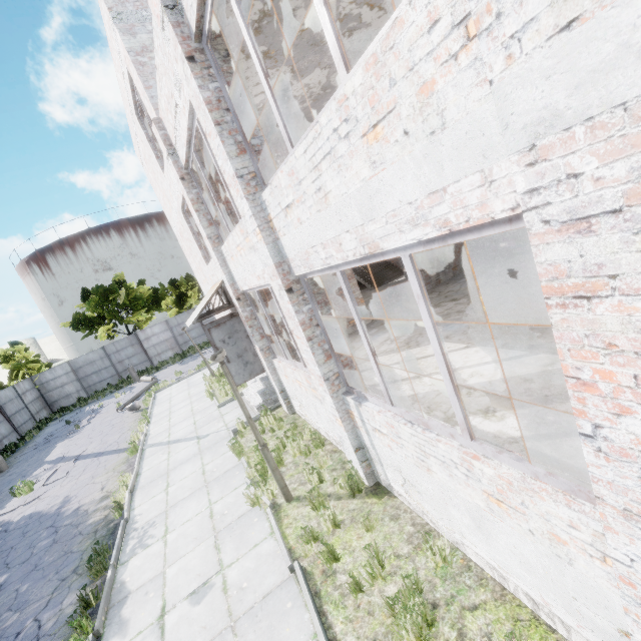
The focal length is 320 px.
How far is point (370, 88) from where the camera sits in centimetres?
227

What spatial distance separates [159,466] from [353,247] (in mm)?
10301

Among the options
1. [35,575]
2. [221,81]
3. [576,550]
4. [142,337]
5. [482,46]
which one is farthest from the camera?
[142,337]

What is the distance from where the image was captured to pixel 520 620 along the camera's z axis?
11.1 feet

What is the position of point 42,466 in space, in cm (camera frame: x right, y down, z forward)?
(-1306, 685, 1505)

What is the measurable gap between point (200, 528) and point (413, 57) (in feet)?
26.8

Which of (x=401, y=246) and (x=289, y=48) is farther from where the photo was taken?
(x=289, y=48)

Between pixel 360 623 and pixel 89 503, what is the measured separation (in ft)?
31.5

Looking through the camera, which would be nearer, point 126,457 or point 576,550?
point 576,550

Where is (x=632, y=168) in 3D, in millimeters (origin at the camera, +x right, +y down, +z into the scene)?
(1146, -558, 1178)

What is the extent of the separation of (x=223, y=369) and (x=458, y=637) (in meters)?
4.74

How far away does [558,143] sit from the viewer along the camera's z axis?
1331mm

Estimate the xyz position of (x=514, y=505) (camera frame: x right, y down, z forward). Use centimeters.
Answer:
(176, 168, 292)

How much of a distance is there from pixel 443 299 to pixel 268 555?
348 inches

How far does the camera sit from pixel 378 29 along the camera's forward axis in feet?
21.2

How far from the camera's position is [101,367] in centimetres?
2961

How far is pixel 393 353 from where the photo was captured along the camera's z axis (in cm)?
830

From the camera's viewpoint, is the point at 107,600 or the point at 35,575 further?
the point at 35,575

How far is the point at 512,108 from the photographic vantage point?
142 cm

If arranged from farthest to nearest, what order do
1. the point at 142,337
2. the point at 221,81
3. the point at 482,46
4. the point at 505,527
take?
the point at 142,337
the point at 221,81
the point at 505,527
the point at 482,46

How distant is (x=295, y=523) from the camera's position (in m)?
5.82

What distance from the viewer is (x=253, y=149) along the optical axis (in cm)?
488

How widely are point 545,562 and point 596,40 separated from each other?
3780 millimetres
